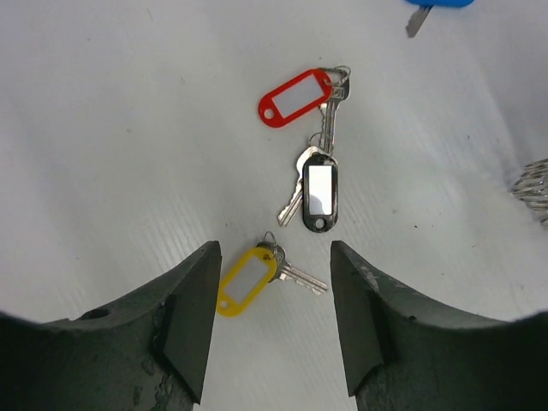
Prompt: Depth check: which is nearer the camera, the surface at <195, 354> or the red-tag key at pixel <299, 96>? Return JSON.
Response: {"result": "surface at <195, 354>"}

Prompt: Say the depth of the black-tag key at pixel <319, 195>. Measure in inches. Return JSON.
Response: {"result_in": 8.1}

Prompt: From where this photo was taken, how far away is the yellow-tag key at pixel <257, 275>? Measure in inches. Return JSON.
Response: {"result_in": 8.0}

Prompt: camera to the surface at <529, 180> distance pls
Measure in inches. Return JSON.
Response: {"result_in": 8.7}

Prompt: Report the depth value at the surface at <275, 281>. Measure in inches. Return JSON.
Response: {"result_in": 8.1}

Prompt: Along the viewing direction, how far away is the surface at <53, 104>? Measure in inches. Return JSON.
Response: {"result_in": 7.6}

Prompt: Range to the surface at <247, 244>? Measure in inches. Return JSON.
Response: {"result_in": 8.0}

